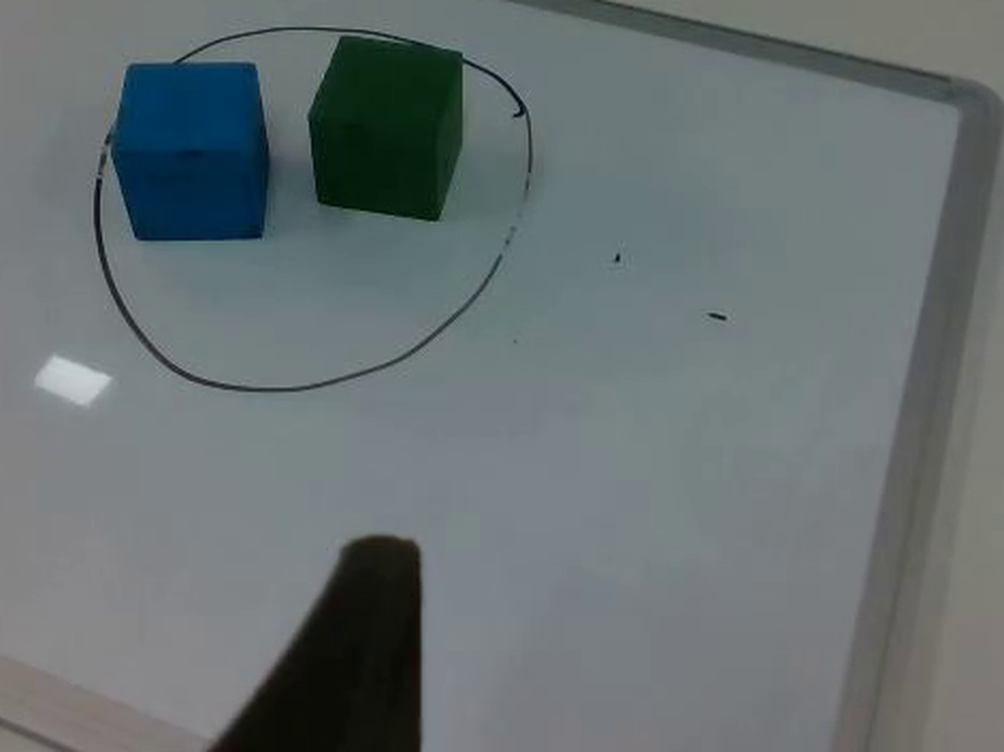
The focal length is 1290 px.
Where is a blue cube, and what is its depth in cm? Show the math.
Position in the image: (192, 154)
Endpoints: (189, 64), (189, 239)
Size in the image = 239 - 64 = 175 px
Actual size ≈ 6.6 cm
Depth = focal length × actual size / size in the image = 1290 × 6.6 / 175 = 48.7 cm
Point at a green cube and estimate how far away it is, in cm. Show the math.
Position in the image: (386, 118)
Endpoints: (374, 210), (396, 43)
Size in the image = √((396 - 374)² + (210 - 43)²) = 168 px
Actual size ≈ 6.5 cm
Depth = focal length × actual size / size in the image = 1290 × 6.5 / 168 = 49.9 cm
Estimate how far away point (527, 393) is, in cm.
45.5
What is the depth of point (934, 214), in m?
0.511
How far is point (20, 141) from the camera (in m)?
0.547
